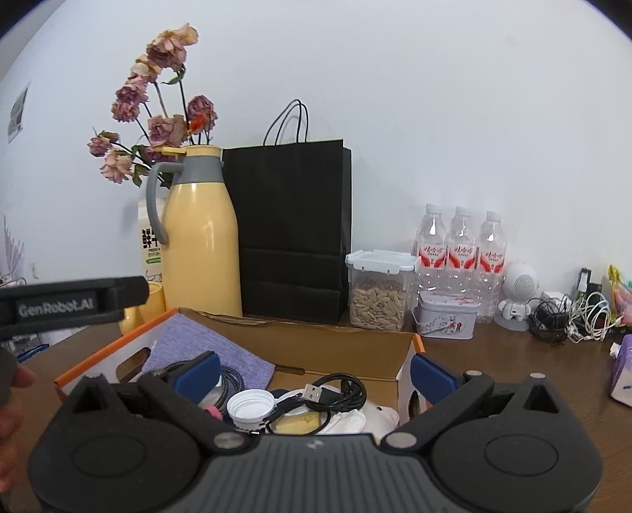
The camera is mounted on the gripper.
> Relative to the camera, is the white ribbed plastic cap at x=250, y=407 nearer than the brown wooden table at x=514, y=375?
Yep
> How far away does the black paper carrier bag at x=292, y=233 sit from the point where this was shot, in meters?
The distance between the lens and the black paper carrier bag at x=292, y=233 is 0.525 m.
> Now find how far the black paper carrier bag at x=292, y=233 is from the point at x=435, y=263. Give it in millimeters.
Straight-line distance, the point at x=435, y=263 to the black paper carrier bag at x=292, y=233: 274 mm.
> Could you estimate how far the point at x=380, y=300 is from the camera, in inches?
The distance from the camera to the point at x=380, y=300 is 19.2 in.
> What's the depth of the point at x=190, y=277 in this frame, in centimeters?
The point at x=190, y=277 has a depth from the camera of 43.3 cm.
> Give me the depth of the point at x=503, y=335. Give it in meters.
Along the camera's viewing axis, the point at x=503, y=335 is 0.480 m out.
